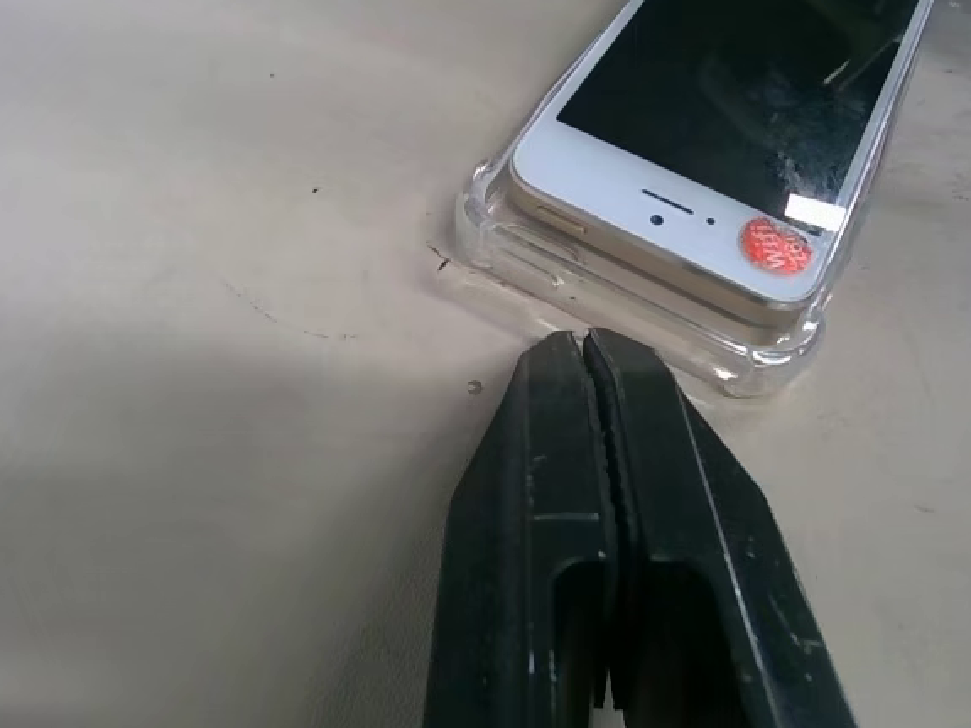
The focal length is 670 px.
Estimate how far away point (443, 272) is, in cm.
10.8
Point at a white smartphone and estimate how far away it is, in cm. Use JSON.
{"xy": [730, 81], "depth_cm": 12.7}
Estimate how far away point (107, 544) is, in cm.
8.2
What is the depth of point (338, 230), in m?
0.11
